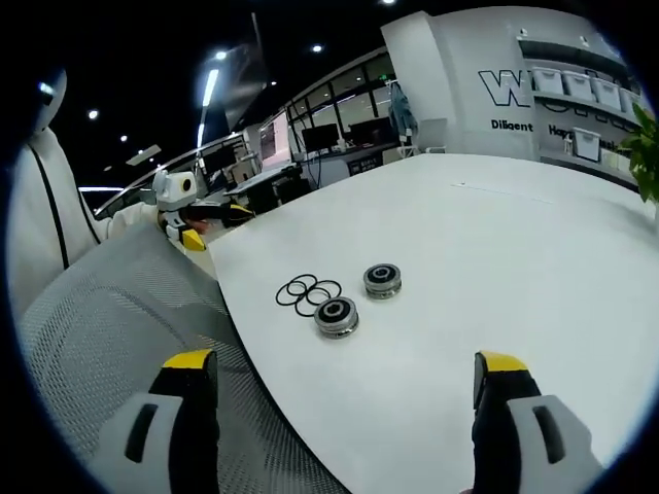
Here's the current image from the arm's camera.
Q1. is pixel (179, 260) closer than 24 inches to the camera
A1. yes

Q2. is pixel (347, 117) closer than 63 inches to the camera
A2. no

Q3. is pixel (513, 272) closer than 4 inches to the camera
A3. no

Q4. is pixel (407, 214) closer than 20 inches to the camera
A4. yes

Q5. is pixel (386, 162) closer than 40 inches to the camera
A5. no

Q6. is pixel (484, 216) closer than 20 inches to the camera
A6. yes

